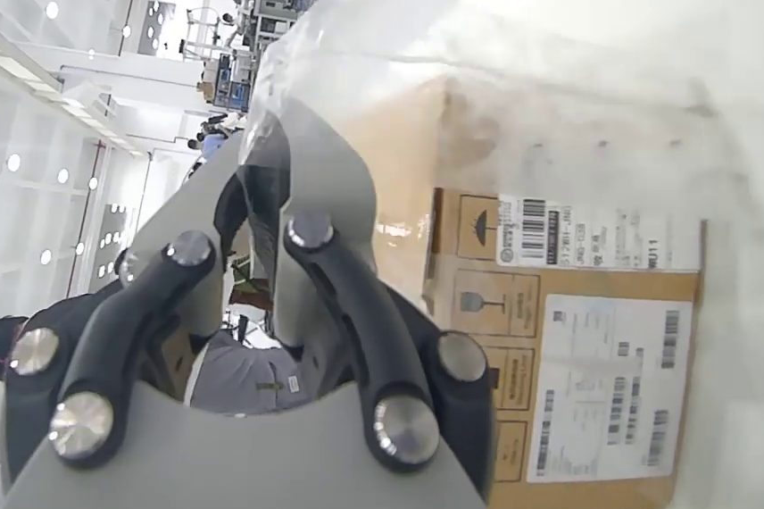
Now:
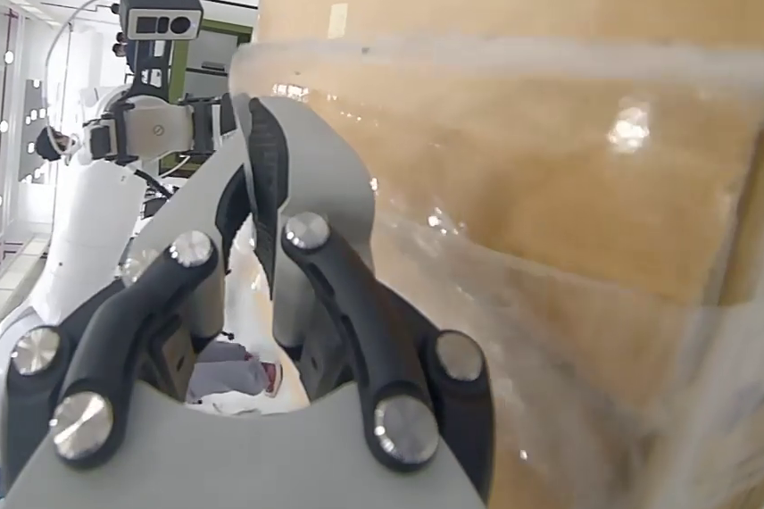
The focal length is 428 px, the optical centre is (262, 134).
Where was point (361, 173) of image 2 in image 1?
moved
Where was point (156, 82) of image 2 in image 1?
hidden
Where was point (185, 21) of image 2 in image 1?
hidden
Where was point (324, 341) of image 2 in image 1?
on the gripper
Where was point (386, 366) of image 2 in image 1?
on the gripper
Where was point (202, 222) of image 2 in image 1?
on the gripper
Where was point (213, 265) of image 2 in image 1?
on the gripper
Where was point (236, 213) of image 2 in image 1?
on the gripper
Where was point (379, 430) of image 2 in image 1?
on the gripper
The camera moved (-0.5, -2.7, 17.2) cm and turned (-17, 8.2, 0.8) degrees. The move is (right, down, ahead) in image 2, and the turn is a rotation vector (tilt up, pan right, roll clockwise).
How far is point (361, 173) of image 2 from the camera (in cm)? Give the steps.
Match in image 1: it moved, so can't triangulate
Estimated depth ~ 10.0 cm
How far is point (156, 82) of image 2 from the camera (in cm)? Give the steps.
Match in image 1: hidden, so can't triangulate
Estimated depth ~ 39.1 cm
